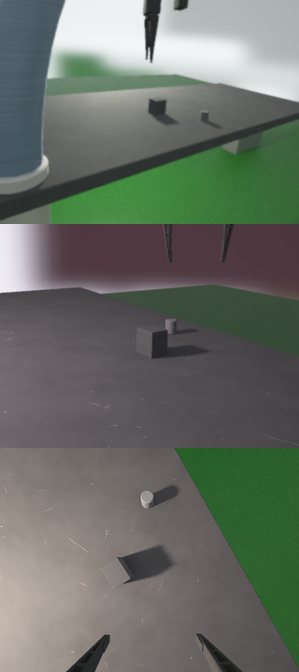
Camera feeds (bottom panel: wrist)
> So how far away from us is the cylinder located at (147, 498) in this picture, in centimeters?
26.1 cm
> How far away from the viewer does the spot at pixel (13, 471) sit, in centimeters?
29.0 cm
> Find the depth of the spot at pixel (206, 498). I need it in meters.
1.037 m
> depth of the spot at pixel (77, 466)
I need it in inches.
11.4 in
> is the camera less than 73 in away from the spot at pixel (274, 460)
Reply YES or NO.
YES
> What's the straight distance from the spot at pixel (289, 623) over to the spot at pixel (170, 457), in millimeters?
1376 mm
